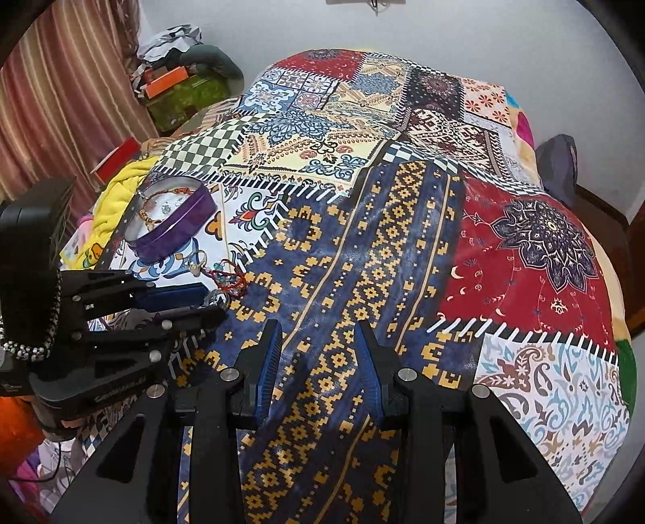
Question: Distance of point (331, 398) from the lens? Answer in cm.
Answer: About 13.7 cm.

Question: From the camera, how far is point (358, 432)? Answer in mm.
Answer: Looks like 113 mm.

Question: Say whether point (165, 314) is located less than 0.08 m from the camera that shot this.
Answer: No.

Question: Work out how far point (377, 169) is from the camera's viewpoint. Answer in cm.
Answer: I'd say 20.4 cm.

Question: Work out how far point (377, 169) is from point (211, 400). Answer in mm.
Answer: About 209 mm apart.

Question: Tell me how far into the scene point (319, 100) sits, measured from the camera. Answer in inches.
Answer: It's roughly 19.7 in from the lens.

